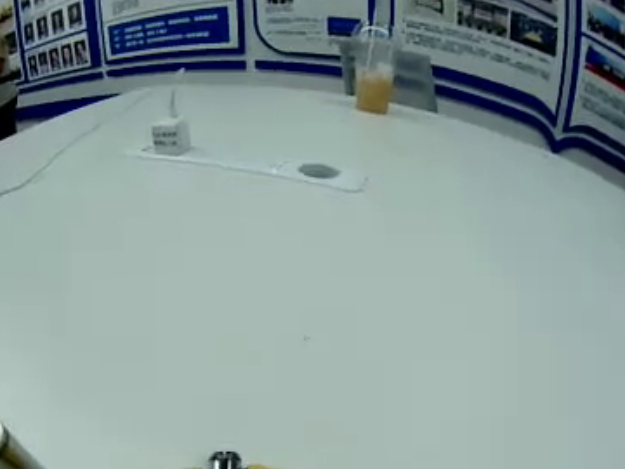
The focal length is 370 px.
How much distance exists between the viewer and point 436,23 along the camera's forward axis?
1617mm

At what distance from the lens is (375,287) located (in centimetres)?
21.2

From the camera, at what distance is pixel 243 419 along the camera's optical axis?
0.420 ft

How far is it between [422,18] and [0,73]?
2382 mm

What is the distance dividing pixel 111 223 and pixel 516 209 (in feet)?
1.308

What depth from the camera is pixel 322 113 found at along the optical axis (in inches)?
25.05

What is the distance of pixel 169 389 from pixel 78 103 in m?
3.340

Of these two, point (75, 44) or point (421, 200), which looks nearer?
point (421, 200)

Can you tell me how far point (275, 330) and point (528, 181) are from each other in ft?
1.557

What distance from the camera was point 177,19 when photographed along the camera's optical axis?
1.998m

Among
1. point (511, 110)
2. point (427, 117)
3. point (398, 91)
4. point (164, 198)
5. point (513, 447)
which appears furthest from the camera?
point (511, 110)

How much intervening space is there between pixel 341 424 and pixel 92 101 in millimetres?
3219

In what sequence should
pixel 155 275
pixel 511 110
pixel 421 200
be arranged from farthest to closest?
1. pixel 511 110
2. pixel 421 200
3. pixel 155 275

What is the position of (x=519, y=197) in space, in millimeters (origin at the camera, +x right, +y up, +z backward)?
(260, 56, -402)

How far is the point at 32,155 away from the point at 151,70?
2.213m

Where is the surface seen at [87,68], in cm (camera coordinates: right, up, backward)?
(-169.6, 145.6, -235.4)

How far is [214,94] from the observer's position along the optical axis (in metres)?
0.796

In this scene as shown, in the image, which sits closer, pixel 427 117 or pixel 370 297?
pixel 370 297

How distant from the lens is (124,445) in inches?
4.23

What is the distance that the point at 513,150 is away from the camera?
0.648 m

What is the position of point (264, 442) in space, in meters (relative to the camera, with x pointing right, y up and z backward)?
(-0.015, -0.078, -0.121)

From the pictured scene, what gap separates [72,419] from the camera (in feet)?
0.364

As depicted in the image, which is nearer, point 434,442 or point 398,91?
point 434,442
